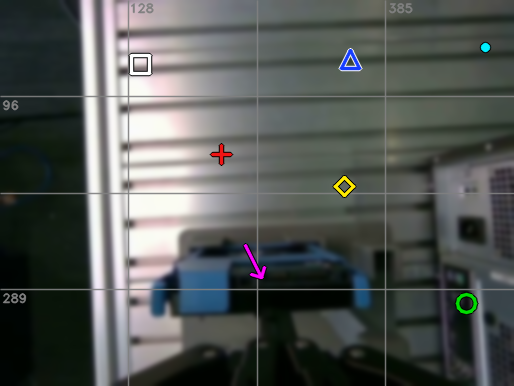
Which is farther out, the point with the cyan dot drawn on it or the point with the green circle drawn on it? point with the cyan dot drawn on it
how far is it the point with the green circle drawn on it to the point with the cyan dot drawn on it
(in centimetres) 27.1
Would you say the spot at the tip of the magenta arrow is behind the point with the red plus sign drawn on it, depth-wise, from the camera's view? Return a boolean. False
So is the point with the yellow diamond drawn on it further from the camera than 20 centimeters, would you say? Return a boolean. True
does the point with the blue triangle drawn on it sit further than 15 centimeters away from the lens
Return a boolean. True
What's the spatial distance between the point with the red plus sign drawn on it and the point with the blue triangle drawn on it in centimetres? 17.1
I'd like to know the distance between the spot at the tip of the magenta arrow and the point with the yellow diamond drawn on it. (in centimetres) 19.0
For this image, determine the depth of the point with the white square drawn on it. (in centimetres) 33.1
